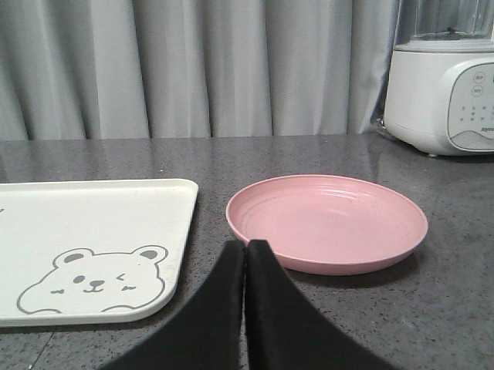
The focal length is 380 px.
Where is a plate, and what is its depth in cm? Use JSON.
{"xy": [325, 223], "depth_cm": 41.2}
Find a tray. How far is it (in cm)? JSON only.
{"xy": [91, 253], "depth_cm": 36.9}
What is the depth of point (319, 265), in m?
0.308
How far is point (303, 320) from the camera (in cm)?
7.5
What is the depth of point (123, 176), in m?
0.583
